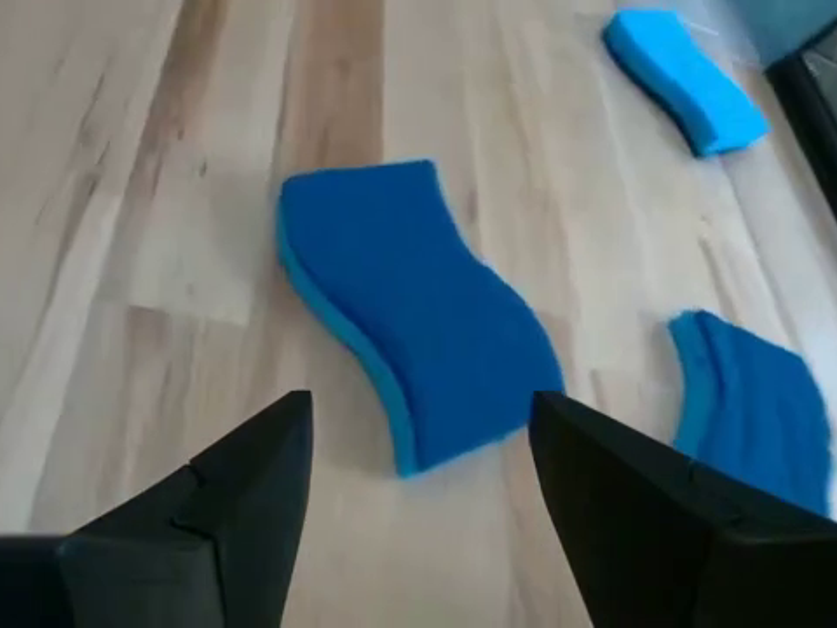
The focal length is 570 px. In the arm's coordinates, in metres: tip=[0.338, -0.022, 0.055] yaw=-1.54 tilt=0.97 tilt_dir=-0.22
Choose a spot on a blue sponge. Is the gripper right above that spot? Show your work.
Blue sponge: at (442, 330)
Where the gripper would land: (337, 490)
Gap right in the image ≈ 0.028 m
Gap up in the image ≈ 0.049 m
Image right, in the arm's axes = (cos(yaw), sin(yaw)) = (cos(-1.54), sin(-1.54)) = (0.031, -1.000)
Image up, in the arm's axes = (-sin(yaw), cos(yaw)) = (1.000, 0.031)
Move = gap right × image right + gap up × image up = 0.028 × (0.031, -1.000) + 0.049 × (1.000, 0.031) = (0.050, -0.026) m
Goal = tip + move = (0.338, -0.022) + (0.050, -0.026) = (0.388, -0.048) m
Length of the move = √(0.050² + (-0.026)²) = 0.056 m
Lined up (within 0.02 m)? 0.056 ≥ 0.02, so no
